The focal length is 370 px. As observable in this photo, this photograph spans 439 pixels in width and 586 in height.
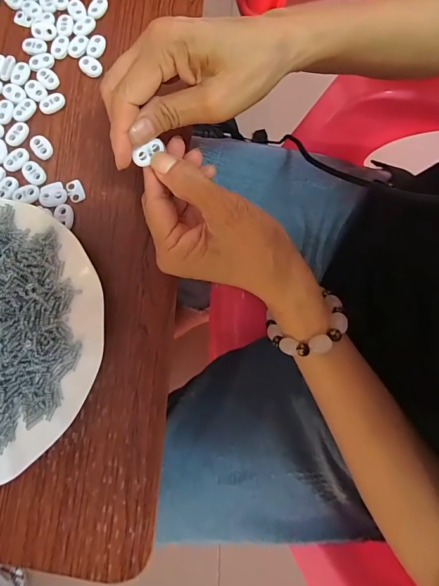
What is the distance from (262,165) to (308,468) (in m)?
0.304

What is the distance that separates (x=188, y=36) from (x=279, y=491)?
1.301 ft

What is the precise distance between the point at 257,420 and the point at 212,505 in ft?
0.284

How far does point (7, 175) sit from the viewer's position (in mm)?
262

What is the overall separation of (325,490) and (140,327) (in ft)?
0.805

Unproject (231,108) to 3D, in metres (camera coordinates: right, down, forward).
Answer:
(0.006, -0.109, 0.200)

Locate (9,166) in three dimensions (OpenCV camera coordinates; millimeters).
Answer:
(-175, -103, 262)

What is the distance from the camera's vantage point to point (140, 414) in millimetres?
284

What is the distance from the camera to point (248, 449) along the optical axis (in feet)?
1.374

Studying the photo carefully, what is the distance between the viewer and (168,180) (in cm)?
22.0

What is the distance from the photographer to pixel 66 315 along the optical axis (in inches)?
10.21

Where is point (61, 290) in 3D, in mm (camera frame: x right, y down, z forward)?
(-117, -4, 258)

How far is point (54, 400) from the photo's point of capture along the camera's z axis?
0.254 meters

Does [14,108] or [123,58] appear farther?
[14,108]

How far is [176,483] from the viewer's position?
407 millimetres

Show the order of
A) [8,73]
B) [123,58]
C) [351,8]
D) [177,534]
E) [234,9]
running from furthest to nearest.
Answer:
1. [234,9]
2. [177,534]
3. [8,73]
4. [351,8]
5. [123,58]

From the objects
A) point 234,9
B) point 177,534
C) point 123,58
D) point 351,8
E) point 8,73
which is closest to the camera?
point 123,58

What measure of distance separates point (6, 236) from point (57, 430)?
0.449 ft

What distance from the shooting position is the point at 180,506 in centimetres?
40.4

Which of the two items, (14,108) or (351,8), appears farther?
(14,108)

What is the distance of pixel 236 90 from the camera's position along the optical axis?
0.640ft

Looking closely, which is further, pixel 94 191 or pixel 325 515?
pixel 325 515

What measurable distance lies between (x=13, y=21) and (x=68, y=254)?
0.233 m
